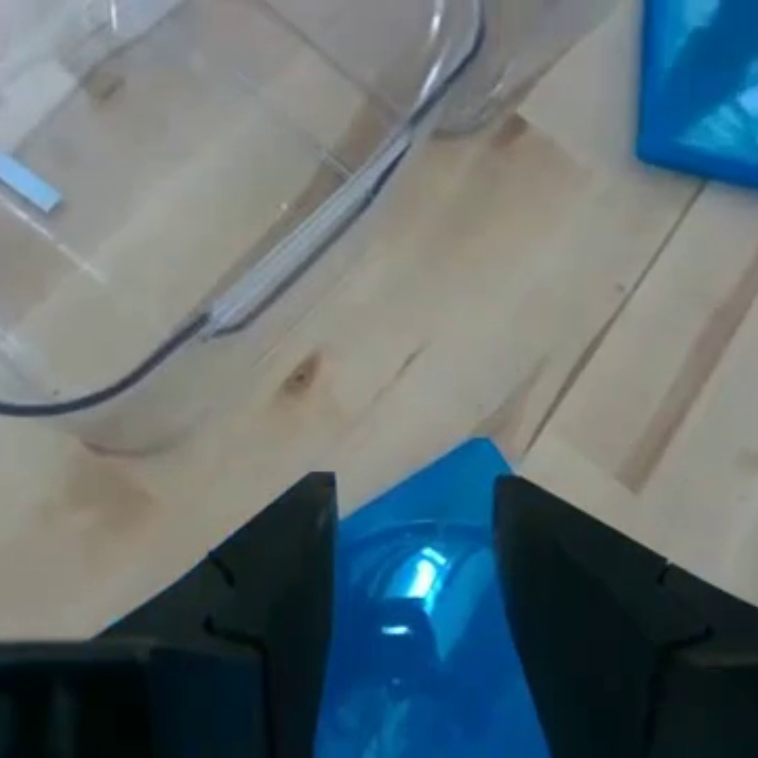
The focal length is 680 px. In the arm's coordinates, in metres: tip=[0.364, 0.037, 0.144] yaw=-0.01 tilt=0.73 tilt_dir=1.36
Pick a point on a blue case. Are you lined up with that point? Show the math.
Blue case: at (420, 529)
Going straight down, the gripper lands at: (319, 578)
Offset right in the image ~ 0.035 m
Offset up in the image ~ 0.017 m
Image right, in the arm's axes = (cos(yaw), sin(yaw)) = (cos(-0.01), sin(-0.01)) = (1.000, -0.010)
Image up, in the arm's axes = (-sin(yaw), cos(yaw)) = (0.010, 1.000)
Move = offset right * image right + offset up * image up = 0.035 * (1.000, -0.010) + 0.017 * (0.010, 1.000) = (0.035, 0.017) m
New position = tip + move = (0.364, 0.037) + (0.035, 0.017) = (0.399, 0.054) m
Distance to move = sqrt(0.035**2 + 0.017**2) = 0.039 m
Lined up (within 0.02 m)? 0.039 >= 0.02, so no
